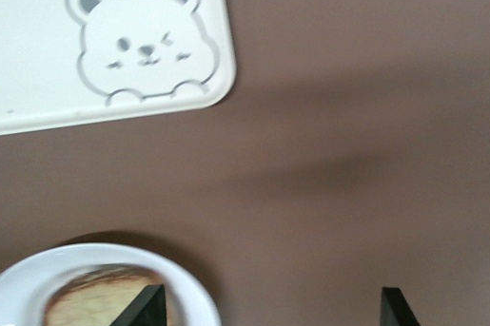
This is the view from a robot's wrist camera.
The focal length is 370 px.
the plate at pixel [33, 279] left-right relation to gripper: left
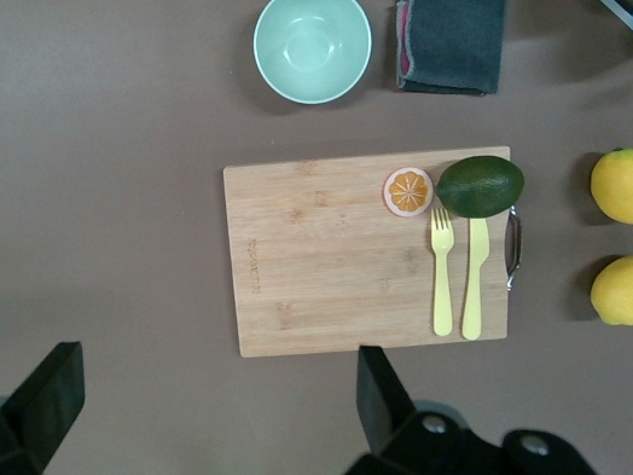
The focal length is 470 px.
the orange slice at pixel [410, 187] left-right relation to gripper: right
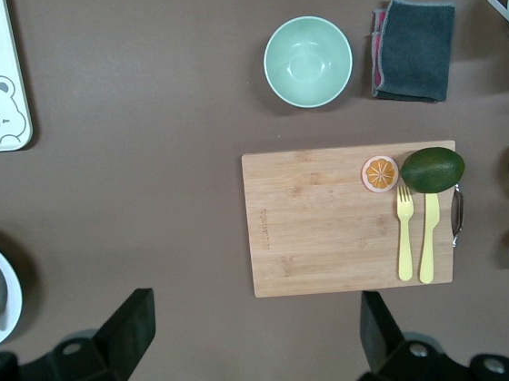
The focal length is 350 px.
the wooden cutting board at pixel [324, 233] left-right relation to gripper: right
